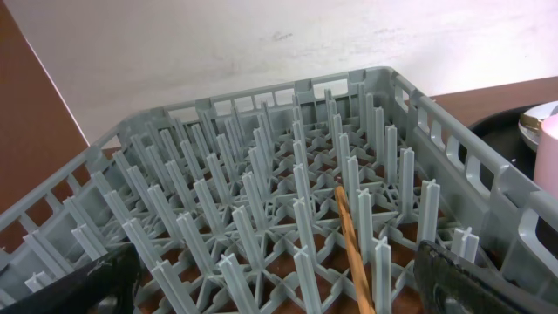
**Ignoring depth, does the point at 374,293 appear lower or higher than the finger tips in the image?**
Lower

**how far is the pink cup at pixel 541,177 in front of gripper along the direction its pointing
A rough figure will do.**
6 in

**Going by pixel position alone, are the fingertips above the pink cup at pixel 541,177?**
No

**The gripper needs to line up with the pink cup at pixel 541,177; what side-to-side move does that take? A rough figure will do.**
Right by 10 in

